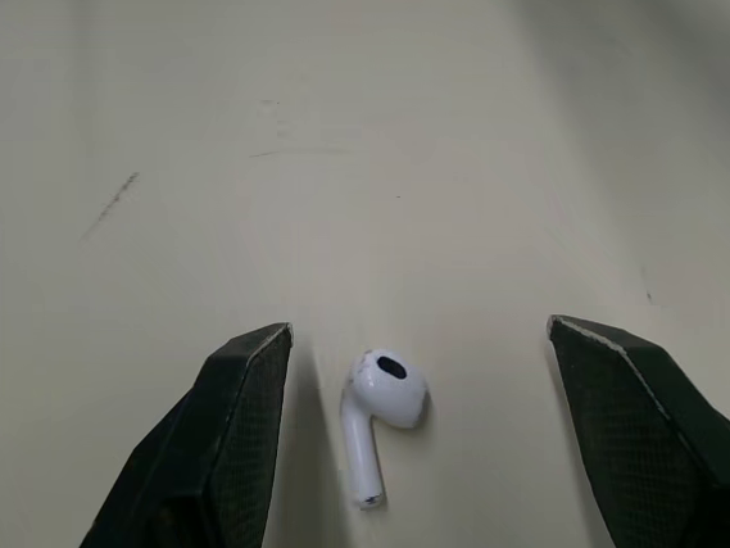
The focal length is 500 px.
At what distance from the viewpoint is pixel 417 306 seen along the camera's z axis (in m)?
0.113

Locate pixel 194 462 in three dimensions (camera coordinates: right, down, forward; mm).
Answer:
(-21, 23, 61)

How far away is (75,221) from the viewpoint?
130mm

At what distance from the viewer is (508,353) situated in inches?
4.24

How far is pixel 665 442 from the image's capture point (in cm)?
6.2

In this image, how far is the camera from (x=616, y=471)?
0.239ft

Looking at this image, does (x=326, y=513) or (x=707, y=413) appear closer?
(x=707, y=413)

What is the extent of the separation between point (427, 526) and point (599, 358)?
46 mm

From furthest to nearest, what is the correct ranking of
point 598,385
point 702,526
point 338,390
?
point 338,390 → point 598,385 → point 702,526

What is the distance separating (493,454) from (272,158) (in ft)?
0.302

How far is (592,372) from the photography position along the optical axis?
3.25 inches

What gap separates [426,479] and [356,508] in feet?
0.049

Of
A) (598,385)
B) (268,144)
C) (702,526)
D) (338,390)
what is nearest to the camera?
(702,526)

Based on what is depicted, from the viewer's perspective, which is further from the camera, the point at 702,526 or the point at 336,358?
the point at 336,358

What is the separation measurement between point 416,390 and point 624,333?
0.039 metres

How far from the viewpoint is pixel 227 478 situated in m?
0.064

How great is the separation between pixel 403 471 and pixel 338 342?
0.030 metres

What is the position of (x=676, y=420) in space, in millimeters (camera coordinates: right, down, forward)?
(40, 19, 61)

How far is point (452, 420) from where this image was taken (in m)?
0.102

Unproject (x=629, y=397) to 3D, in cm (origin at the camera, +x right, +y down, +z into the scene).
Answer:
(3.8, 1.8, 7.0)

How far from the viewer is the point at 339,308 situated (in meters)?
0.113

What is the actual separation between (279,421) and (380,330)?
0.030 m
